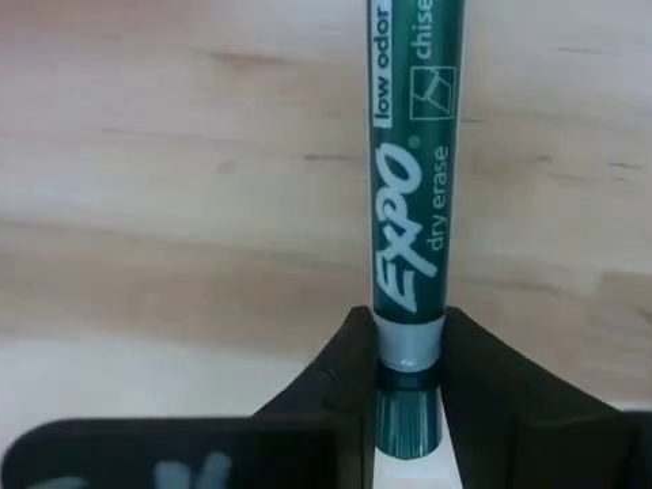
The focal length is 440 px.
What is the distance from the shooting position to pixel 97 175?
0.123 meters

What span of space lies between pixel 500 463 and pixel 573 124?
7.6 centimetres

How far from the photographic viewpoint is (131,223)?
126 mm

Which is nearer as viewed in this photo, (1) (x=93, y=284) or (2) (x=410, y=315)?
(2) (x=410, y=315)

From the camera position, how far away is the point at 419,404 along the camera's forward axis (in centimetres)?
8.7

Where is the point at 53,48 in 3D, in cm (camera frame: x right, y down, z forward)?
(-6.6, -4.8, 11.2)

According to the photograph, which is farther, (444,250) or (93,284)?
(93,284)

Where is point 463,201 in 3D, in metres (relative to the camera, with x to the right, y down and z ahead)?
(0.035, -0.011, 0.108)

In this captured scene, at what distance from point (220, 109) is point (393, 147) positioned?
0.055 metres

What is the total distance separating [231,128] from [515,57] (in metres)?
0.069

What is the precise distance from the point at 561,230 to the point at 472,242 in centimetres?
2.2

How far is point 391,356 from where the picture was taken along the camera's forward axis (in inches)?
3.38

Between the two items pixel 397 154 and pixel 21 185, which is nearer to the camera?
pixel 397 154

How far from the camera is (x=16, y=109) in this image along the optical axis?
0.393ft

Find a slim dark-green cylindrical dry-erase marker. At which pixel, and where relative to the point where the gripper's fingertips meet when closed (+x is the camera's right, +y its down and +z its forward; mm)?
(413, 177), offset (-5, -30, -34)

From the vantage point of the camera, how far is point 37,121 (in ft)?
0.394

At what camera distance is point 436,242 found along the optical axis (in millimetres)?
78

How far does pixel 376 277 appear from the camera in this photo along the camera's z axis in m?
0.084
